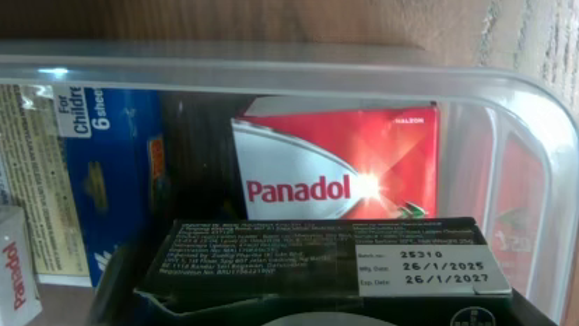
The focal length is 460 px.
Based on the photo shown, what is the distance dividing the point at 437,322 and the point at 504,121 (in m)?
0.13

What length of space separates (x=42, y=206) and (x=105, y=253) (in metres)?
0.03

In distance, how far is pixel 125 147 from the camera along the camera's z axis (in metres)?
0.18

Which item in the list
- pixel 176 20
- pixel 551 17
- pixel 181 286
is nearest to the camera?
pixel 181 286

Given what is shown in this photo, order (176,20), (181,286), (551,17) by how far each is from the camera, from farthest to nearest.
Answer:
(176,20), (551,17), (181,286)

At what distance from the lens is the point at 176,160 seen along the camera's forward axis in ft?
0.68

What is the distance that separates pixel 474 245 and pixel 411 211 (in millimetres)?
83

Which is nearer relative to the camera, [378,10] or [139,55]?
[378,10]

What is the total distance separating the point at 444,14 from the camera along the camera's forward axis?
166mm

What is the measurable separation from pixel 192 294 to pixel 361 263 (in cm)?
2.8

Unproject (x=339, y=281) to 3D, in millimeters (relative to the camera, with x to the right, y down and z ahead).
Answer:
(8, 19, 73)

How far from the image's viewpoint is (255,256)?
81 mm

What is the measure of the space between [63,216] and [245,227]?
0.13m

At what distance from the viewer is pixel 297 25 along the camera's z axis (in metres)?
0.18

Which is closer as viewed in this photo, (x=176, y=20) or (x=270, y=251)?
(x=270, y=251)

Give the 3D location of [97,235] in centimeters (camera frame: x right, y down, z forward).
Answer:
(-7.9, 3.0, 19.4)

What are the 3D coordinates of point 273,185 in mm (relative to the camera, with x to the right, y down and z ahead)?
(-6, 8, 165)

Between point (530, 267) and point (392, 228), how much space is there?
146 mm

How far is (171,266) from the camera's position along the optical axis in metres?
0.08

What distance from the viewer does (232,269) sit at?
7.8 cm

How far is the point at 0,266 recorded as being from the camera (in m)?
0.19

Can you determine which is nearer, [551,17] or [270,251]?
[270,251]

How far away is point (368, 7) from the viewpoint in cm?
16.9
